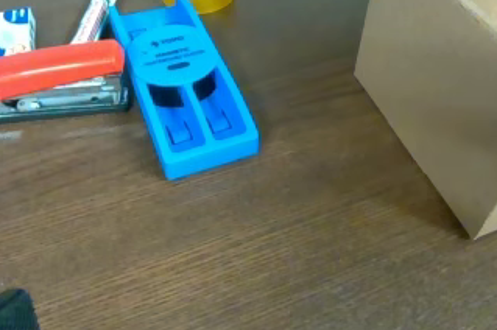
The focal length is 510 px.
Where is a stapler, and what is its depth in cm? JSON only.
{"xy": [56, 81], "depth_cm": 27.3}
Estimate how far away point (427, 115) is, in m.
0.27
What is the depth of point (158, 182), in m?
0.27
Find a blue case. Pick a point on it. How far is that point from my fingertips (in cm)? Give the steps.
Where the fingertips would meet: pixel (286, 314), depth: about 9.5 cm
Blue case: pixel (193, 109), depth: about 27.5 cm
Ahead = object depth - fingertip depth = 27.5 - 9.5 = 18.0 cm
Right of the fingertips: about -5.2 cm
Down from the fingertips: about -4.8 cm
Straight-line distance = sqrt(ahead^2 + right^2 + down^2) = sqrt(18.0^2 + (-5.2)^2 + (-4.8)^2) = 19.3 cm
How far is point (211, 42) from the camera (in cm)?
31.1
